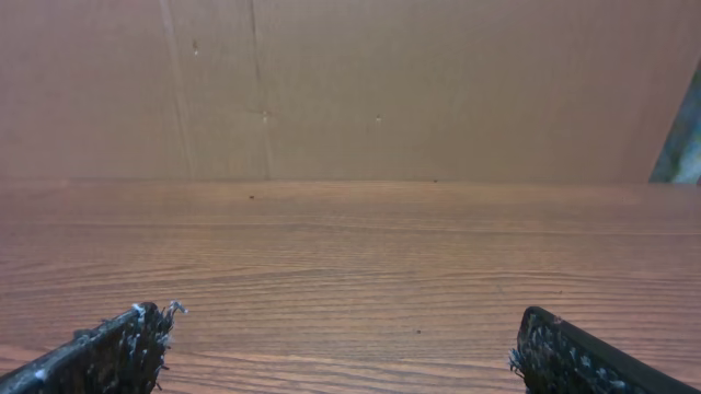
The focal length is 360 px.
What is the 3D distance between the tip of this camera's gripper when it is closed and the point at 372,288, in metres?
0.291

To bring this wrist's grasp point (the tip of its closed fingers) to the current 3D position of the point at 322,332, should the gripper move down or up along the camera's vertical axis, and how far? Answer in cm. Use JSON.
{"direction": "down", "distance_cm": 9.1}

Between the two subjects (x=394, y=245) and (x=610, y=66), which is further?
(x=610, y=66)

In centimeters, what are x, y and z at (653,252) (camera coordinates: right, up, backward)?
(36.8, -6.9, -42.3)

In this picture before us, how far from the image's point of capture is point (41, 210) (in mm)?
554

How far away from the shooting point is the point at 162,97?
0.596m

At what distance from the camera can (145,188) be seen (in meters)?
0.624

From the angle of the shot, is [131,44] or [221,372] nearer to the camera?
[221,372]

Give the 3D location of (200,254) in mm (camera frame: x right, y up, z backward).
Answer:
(-182, -74, -441)

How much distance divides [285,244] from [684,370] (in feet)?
1.301

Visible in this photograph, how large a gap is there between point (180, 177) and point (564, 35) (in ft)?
2.231

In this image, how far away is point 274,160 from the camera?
63.2cm

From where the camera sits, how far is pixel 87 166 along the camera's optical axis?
2.157 ft

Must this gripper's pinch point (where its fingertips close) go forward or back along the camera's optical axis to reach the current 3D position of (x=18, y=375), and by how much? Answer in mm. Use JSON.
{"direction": "back", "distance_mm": 35}

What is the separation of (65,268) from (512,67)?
670mm

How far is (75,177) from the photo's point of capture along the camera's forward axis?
669 millimetres

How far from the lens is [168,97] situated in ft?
1.953

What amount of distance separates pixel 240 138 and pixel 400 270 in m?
0.376

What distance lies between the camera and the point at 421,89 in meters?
0.569

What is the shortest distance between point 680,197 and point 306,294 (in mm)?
602

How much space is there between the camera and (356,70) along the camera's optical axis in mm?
562

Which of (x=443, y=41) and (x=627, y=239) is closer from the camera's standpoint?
(x=627, y=239)

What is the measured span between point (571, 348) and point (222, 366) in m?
0.289

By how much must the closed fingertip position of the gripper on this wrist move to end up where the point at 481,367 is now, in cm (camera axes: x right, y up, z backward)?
(11.0, -10.6, -19.3)

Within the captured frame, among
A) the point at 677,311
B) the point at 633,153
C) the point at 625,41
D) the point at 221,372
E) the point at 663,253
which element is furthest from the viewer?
the point at 633,153

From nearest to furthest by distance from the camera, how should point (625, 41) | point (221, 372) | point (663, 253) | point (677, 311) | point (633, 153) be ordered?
point (221, 372) → point (677, 311) → point (663, 253) → point (625, 41) → point (633, 153)

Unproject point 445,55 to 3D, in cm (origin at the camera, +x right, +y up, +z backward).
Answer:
(15.1, 21.6, -54.6)
